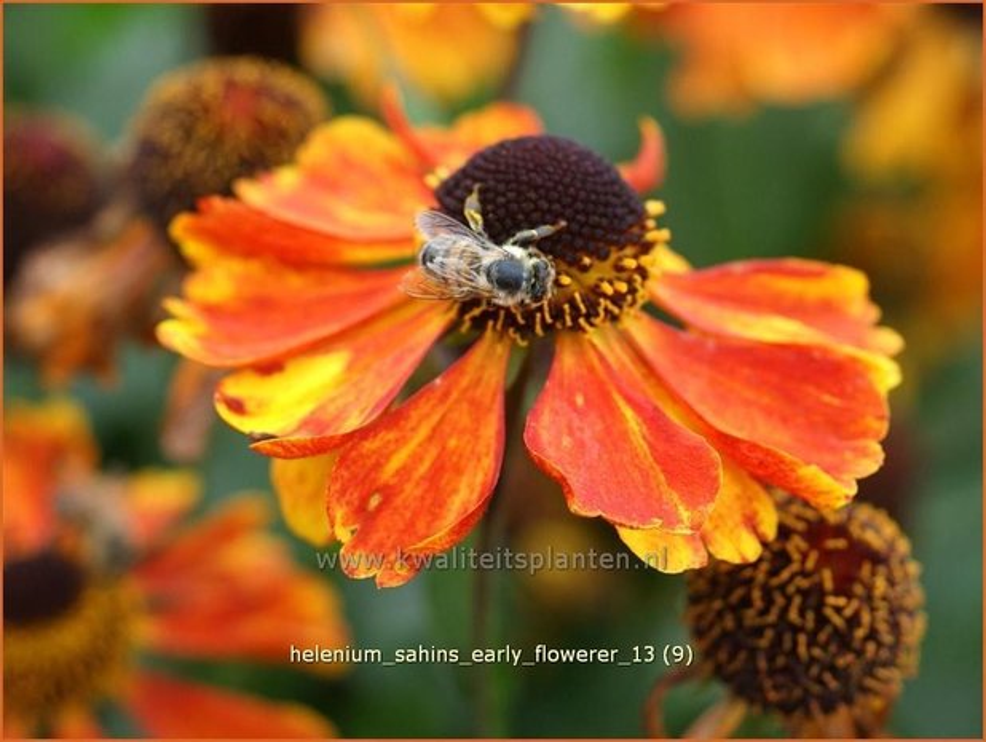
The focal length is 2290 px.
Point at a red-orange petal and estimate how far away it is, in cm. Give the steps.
Location: (776, 407)
Opposite edges: (629, 327), (881, 461)
Apparent span = √((881 − 629)² + (461 − 327)²) = 285 px
Actual span ≈ 2.7 cm
Distance from the camera = focal length × actual span / apparent span = 2290 × 2.7 / 285 = 21.7 cm
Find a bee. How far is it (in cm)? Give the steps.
Location: (479, 260)
Opposite edges: (418, 252), (554, 272)
Apparent span = √((554 − 418)² + (272 − 252)²) = 137 px
Actual span ≈ 1.3 cm
Distance from the camera = focal length × actual span / apparent span = 2290 × 1.3 / 137 = 21.7 cm
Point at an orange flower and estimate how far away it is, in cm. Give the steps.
Location: (605, 371)
Opposite edges: (190, 281), (886, 422)
Apparent span = √((886 − 190)² + (422 − 281)²) = 710 px
Actual span ≈ 6.7 cm
Distance from the camera = focal length × actual span / apparent span = 2290 × 6.7 / 710 = 21.6 cm
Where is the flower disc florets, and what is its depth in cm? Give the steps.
Location: (573, 248)
Opposite edges: (485, 149), (629, 308)
Apparent span = √((629 − 485)² + (308 − 149)²) = 215 px
Actual span ≈ 2.0 cm
Distance from the camera = focal length × actual span / apparent span = 2290 × 2.0 / 215 = 21.3 cm
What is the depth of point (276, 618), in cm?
27.7
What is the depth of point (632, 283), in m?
0.219
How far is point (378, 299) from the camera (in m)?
0.225
